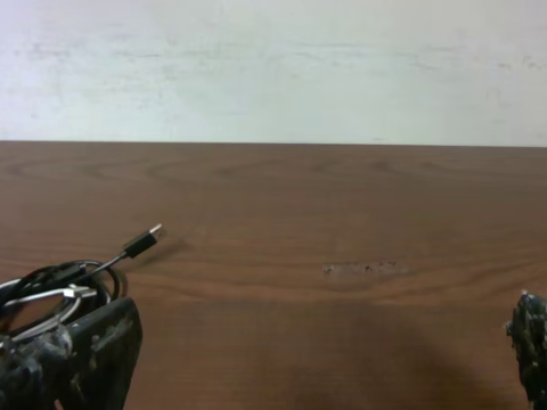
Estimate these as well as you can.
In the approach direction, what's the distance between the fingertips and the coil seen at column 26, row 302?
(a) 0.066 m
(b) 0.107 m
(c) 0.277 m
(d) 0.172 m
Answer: (d) 0.172 m
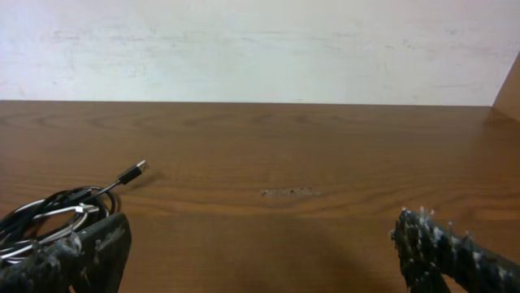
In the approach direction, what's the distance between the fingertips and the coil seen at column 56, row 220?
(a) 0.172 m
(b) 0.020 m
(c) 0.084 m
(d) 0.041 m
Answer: (a) 0.172 m
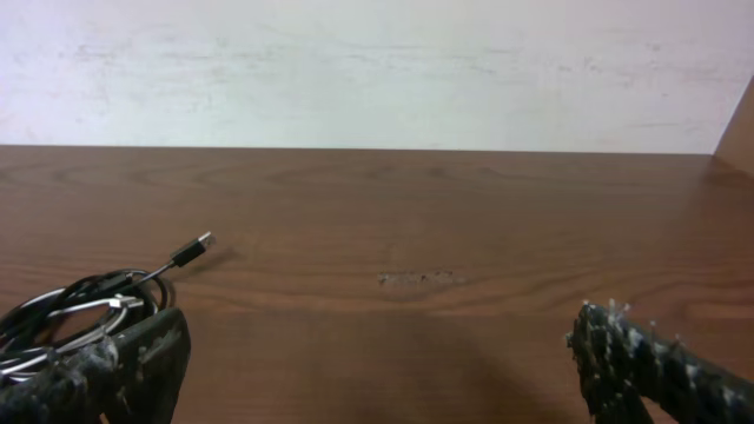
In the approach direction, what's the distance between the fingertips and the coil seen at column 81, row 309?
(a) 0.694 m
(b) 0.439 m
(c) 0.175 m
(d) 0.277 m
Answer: (c) 0.175 m
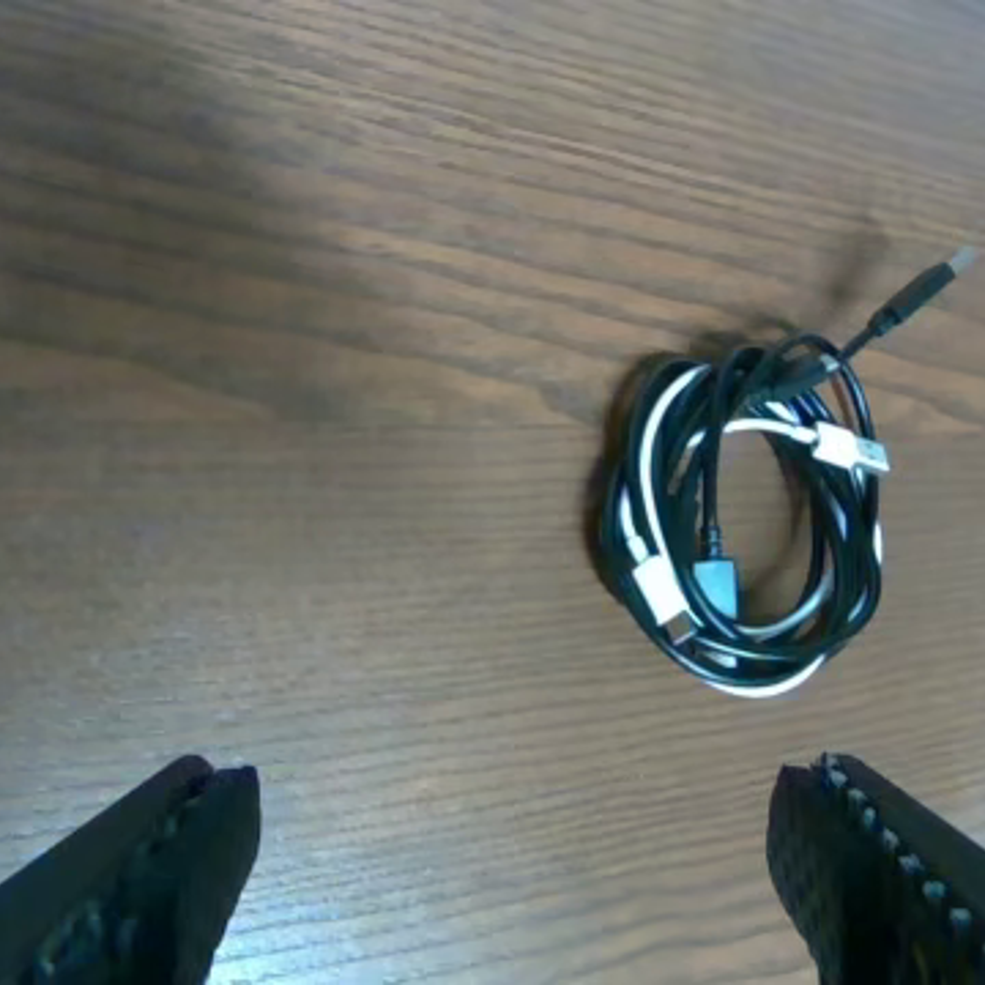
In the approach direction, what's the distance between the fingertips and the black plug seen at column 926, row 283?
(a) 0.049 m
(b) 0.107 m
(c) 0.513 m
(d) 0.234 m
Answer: (d) 0.234 m
